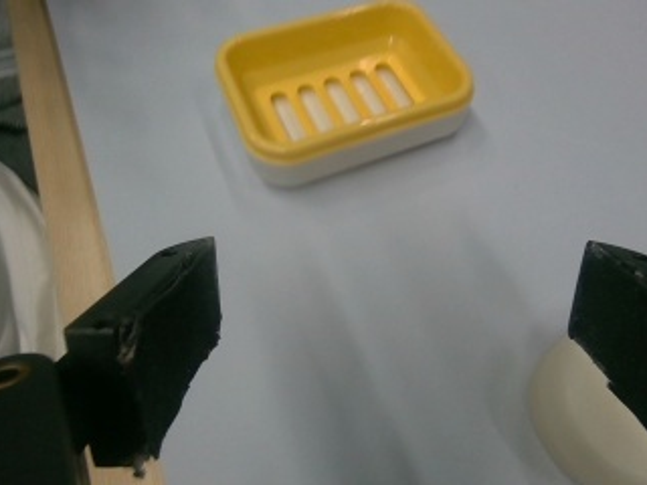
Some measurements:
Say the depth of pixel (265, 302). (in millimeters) roughly 218 mm
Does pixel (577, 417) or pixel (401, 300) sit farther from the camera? pixel (401, 300)
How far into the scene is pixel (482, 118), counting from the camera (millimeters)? roughly 273 mm
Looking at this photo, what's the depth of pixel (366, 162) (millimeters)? roughly 257 mm
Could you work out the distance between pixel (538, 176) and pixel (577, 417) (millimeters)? roughly 143 mm
